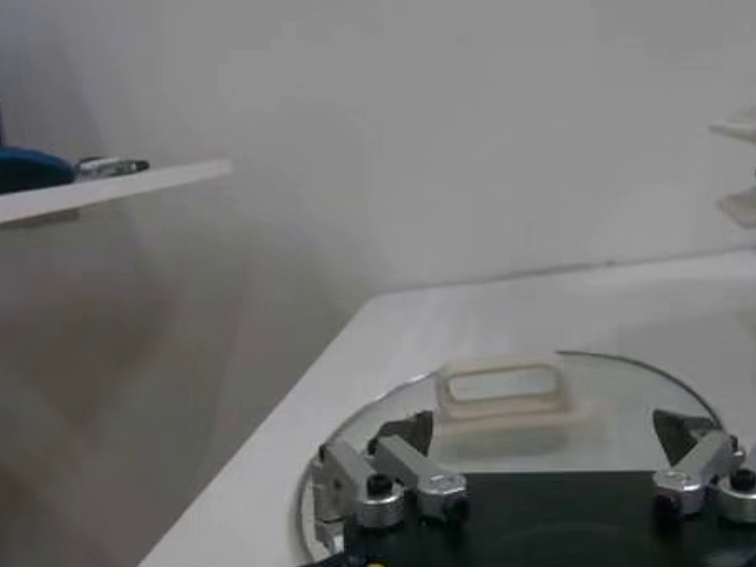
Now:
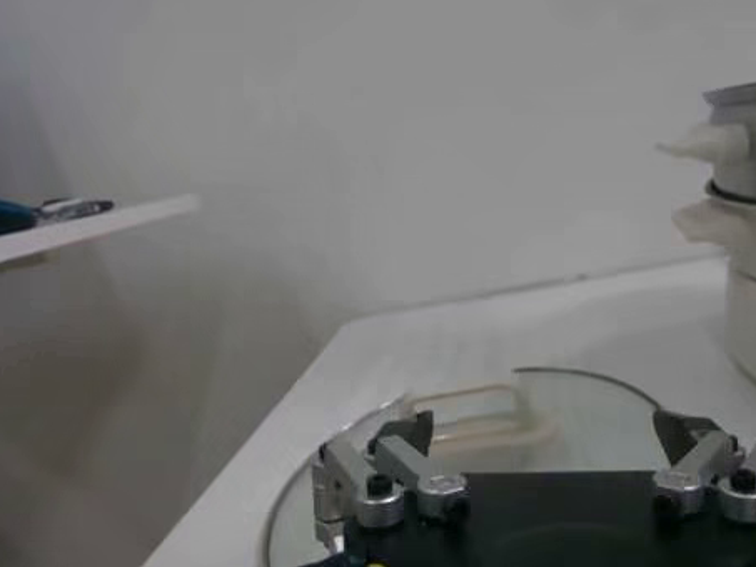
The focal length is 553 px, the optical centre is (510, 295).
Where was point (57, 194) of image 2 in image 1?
[93, 151]
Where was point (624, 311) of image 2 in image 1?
[656, 298]
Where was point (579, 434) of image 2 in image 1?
[614, 419]
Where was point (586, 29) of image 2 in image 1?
[632, 7]
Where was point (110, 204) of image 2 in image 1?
[146, 164]
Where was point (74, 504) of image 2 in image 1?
[96, 461]
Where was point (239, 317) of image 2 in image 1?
[265, 286]
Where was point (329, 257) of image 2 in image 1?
[357, 230]
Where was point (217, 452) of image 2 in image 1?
[237, 419]
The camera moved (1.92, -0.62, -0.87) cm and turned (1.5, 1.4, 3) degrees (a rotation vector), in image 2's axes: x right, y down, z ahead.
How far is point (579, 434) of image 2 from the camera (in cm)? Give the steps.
Match in image 1: (614, 419)
Lens distortion: small
Corrected for the turn = (614, 419) rotated by (-1.5, -1.4, -3) degrees = (607, 428)
Parallax in x = 607 - 579 = 28 px
Pixels from centre = 607 - 510 = 97 px
Depth = (focal length · move right - pixels from centre · move ahead) / parallax = (553 · 1.92 - 97 · (-0.87)) / 28 = (1061.76 - (-84.39)) / 28 = 1146.15 / 28 = 40.9 cm
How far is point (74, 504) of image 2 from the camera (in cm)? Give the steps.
Match in image 1: (96, 461)
Lens distortion: small
Corrected for the turn = (96, 461) rotated by (-1.5, -1.4, -3) degrees = (81, 503)
Parallax in x = 81 - 74 = 7 px, too small to triangulate
Depth by eye ≈ 92.3 cm
